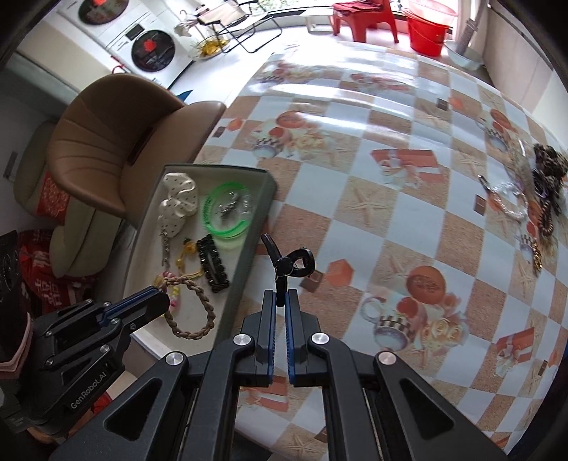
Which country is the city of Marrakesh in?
Marrakesh is in Morocco.
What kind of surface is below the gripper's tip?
A table with a checked tablecloth
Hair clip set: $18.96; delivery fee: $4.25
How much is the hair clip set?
$18.96
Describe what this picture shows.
A black robotic gripper holds a small black object above a table with a patterned cloth, next to a container of jewellery and hair accessories.
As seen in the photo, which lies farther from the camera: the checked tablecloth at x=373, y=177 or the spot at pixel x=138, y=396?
The checked tablecloth at x=373, y=177, I'd say.
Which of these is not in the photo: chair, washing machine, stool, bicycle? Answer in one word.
Bicycle
